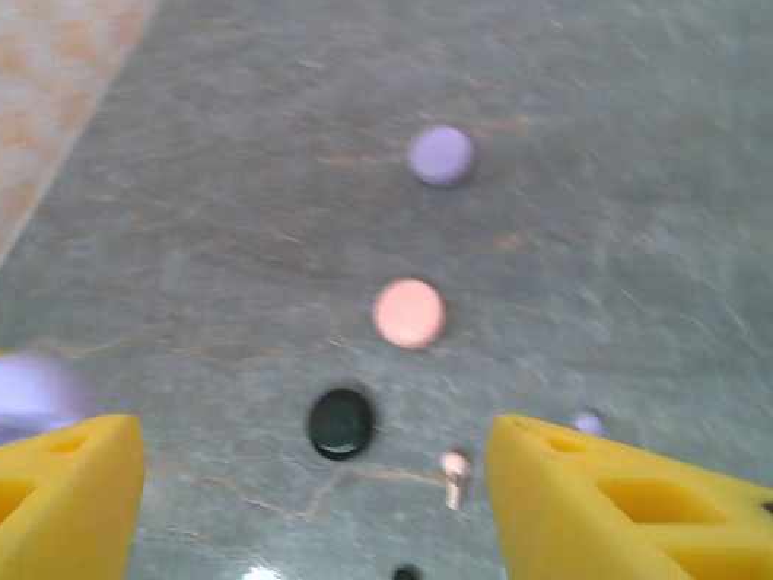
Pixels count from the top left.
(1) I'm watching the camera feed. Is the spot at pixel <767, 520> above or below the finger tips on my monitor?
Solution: In the camera image, the spot at pixel <767, 520> is below the finger tips.
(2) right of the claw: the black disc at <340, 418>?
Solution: Yes
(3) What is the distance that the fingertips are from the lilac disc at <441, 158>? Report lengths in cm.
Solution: Looks like 37.5 centimetres.
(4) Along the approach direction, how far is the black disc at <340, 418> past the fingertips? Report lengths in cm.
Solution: Approximately 22.9 centimetres.
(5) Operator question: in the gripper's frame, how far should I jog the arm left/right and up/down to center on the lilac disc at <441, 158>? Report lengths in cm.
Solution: You'd move 10.0 centimetres to the right and 7.5 centimetres down.
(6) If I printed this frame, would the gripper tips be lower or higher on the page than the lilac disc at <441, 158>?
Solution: The gripper tips are lower in the frame.
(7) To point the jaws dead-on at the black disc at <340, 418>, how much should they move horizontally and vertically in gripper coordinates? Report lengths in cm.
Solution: The in-plane displacement from the gripper axis to the black disc at <340, 418> amounts to 1.9 centimetres to the right and 22.2 centimetres down.
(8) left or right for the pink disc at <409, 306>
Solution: I'm going with right.
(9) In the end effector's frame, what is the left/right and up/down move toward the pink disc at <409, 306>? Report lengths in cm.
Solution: The in-plane displacement from the gripper axis to the pink disc at <409, 306> amounts to 6.8 centimetres to the right and 15.7 centimetres down.
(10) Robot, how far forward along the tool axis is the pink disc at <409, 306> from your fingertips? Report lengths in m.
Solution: About 0.270 metres.
